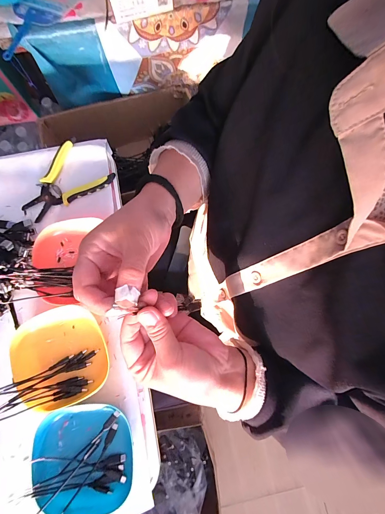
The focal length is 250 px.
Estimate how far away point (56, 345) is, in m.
0.381
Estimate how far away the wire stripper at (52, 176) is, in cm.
45.9
